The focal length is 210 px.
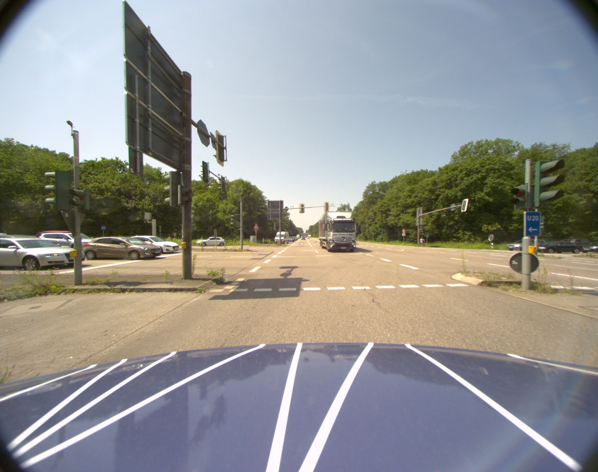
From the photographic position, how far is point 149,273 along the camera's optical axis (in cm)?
953

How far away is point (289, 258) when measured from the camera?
50.2 feet

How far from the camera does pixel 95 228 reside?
35166 millimetres

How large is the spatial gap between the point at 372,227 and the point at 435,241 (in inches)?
916

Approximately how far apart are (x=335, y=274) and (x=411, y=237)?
43.6 metres

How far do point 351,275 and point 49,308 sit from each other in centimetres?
892

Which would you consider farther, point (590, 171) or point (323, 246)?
point (590, 171)

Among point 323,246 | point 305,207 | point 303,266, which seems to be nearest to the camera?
point 303,266

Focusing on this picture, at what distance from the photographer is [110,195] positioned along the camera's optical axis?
33804 millimetres

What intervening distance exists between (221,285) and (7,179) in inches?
1801

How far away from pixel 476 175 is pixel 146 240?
4780 centimetres

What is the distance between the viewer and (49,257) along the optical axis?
9.55 metres

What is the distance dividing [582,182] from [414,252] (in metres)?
38.6

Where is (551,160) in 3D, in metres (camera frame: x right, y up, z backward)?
(40.96, 12.72, -34.17)

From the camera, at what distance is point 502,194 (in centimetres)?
3461

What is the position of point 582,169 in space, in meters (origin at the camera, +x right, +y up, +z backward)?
(46.53, 11.33, -34.57)

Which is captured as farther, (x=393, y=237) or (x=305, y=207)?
(x=393, y=237)

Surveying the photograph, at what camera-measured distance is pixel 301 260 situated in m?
14.2

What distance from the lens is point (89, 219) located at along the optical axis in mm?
31899

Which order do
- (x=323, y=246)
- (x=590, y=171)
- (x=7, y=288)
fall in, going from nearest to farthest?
(x=7, y=288) < (x=323, y=246) < (x=590, y=171)

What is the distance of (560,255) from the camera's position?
777 inches

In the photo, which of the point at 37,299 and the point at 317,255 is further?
the point at 317,255

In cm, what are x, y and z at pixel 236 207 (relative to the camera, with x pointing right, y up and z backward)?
(-1345, 657, -4430)
